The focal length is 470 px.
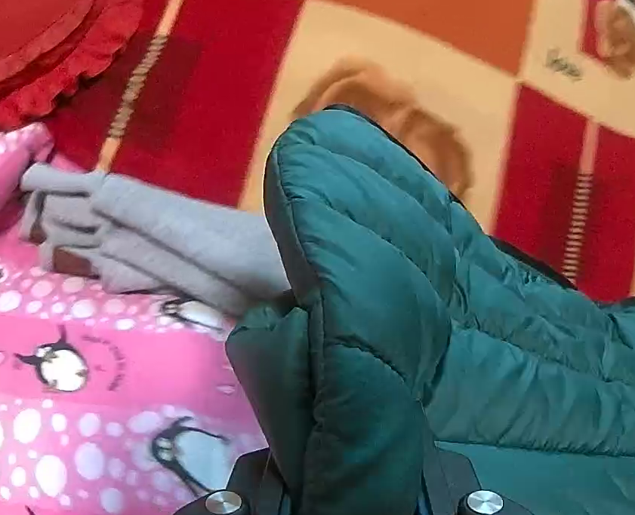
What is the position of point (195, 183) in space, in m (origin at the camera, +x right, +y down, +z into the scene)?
(-0.115, -0.071, 0.425)

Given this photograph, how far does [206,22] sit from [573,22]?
1.517ft

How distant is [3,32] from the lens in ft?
1.004

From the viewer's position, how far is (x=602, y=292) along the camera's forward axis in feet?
1.836

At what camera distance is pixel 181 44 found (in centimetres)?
43.0

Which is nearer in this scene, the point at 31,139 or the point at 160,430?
the point at 160,430

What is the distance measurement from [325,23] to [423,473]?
46.2 cm

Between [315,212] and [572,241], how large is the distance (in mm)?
531

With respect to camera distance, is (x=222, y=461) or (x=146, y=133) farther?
(x=146, y=133)

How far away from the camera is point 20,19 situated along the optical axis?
317 millimetres

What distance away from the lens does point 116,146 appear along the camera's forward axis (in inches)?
15.74

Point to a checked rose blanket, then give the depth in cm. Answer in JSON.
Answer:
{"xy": [432, 1], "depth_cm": 45.9}

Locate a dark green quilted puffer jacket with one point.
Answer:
(621, 386)

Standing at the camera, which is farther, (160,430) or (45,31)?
(45,31)

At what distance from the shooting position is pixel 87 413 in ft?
0.787

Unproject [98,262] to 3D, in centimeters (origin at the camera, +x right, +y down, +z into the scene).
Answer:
(-17.1, 0.0, 33.5)

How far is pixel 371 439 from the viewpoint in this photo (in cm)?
8.2

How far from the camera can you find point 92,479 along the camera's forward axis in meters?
0.205

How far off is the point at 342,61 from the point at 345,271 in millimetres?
402

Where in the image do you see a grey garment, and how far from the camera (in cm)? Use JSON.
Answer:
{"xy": [160, 243], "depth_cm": 34.1}
